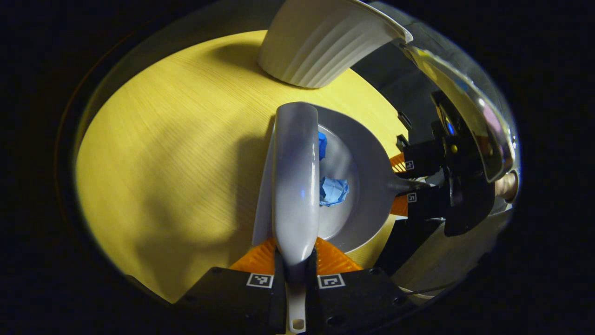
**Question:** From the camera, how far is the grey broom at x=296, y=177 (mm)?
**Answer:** 105mm

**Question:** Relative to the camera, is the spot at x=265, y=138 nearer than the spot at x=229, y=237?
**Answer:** no

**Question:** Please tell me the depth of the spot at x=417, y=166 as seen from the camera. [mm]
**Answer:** 152mm

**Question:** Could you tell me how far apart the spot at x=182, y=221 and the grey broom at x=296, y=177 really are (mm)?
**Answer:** 141mm

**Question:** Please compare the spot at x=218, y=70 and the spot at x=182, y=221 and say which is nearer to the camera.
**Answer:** the spot at x=182, y=221

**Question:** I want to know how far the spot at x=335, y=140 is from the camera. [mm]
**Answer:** 212mm

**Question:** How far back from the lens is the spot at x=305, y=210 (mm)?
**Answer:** 100mm

